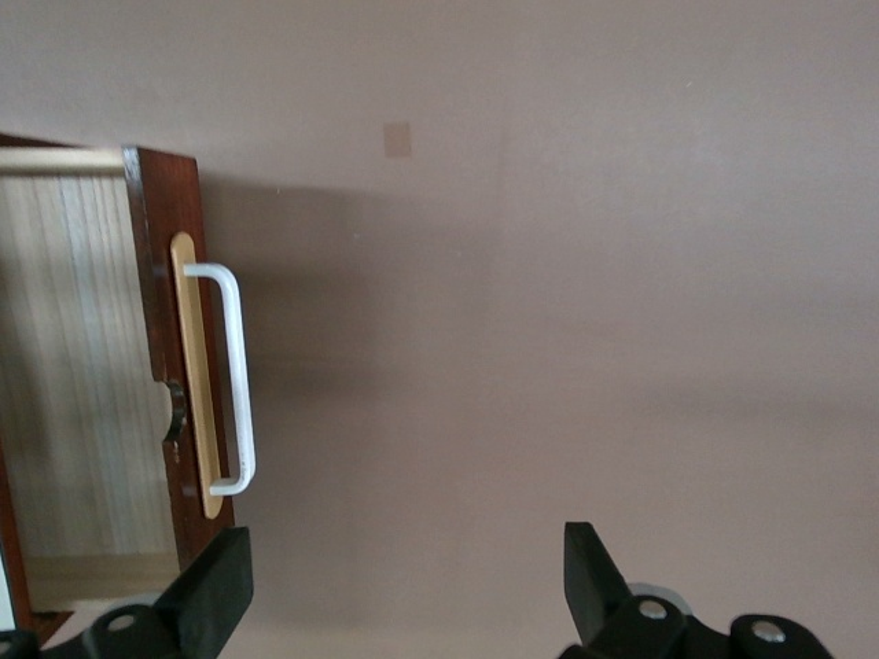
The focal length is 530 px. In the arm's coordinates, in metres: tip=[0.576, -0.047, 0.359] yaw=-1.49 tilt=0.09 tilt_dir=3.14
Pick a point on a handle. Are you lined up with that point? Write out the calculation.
Handle: at (235, 378)
Going straight down, the gripper lands at: (430, 298)
Gap right in the picture ≈ -0.134 m
Gap up in the picture ≈ -0.028 m
Picture right, in the arm's axes = (cos(yaw), sin(yaw)) = (cos(-1.49), sin(-1.49)) = (0.081, -0.997)
Picture up, in the arm's axes = (-sin(yaw), cos(yaw)) = (0.997, 0.081)
Move = gap right × picture right + gap up × picture up = -0.134 × (0.081, -0.997) + (-0.028) × (0.997, 0.081) = (-0.039, 0.131) m
New position = tip + move = (0.576, -0.047) + (-0.039, 0.131) = (0.537, 0.084) m
Length of the move = √((-0.039)² + 0.131²) = 0.137 m
Lined up (within 0.02 m)? 0.137 ≥ 0.02, so no
